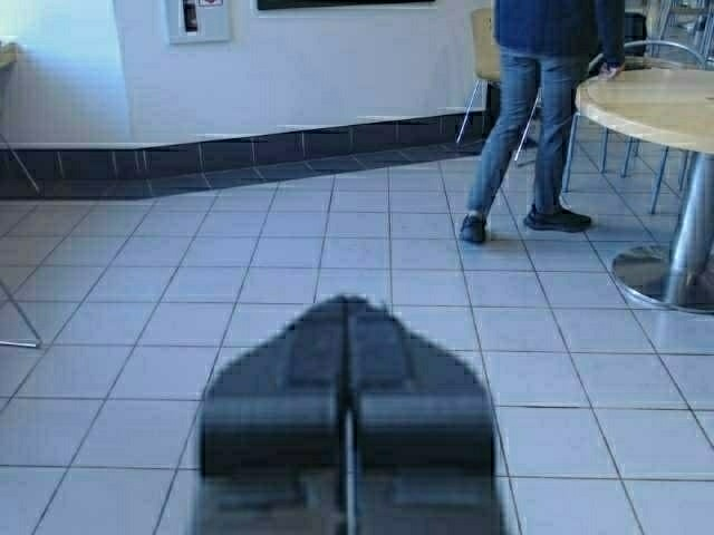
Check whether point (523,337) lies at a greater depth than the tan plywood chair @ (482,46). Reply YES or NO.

NO

